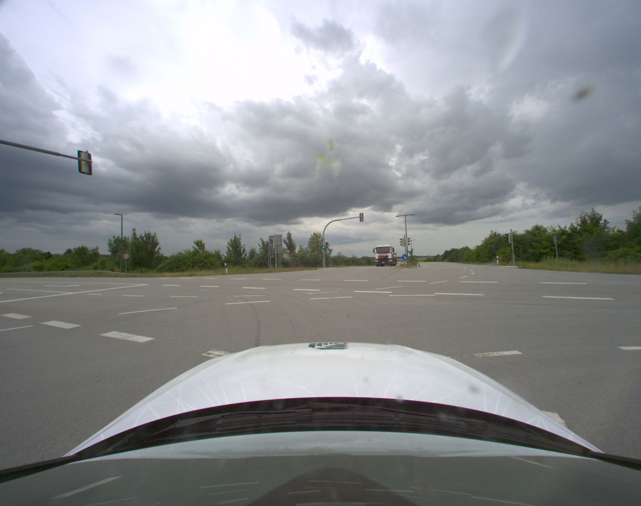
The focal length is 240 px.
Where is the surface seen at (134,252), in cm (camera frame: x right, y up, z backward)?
(-2594, -17, -3270)

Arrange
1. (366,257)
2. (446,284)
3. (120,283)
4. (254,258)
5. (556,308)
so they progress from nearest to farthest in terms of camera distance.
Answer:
(556,308)
(446,284)
(120,283)
(254,258)
(366,257)

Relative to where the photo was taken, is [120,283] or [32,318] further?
[120,283]

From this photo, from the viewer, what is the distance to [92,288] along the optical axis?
49.1ft

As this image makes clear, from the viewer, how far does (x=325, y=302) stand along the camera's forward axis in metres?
7.57

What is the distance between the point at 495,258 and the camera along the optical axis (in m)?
29.3

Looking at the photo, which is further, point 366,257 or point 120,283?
point 366,257

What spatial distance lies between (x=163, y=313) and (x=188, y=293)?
415 cm

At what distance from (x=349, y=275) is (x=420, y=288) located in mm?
7905

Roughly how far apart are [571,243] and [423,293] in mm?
26891

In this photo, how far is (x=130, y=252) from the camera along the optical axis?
33285 mm

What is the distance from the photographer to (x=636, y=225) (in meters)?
21.5

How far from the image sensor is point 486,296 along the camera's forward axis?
7.51 meters

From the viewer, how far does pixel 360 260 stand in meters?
55.3

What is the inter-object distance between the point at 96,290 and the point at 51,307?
6.20 m

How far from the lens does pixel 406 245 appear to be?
27.3 meters

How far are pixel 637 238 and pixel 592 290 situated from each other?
22965mm

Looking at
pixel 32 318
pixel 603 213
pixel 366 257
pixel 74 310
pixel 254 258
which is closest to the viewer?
pixel 32 318

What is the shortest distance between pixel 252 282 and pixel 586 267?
21.7m

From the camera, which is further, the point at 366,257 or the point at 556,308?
the point at 366,257

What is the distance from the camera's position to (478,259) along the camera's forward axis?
1454 inches

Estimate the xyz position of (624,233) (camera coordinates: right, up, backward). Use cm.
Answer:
(2824, 165, -2258)

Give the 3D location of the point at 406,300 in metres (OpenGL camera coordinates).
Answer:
(2.51, -1.49, -7.40)
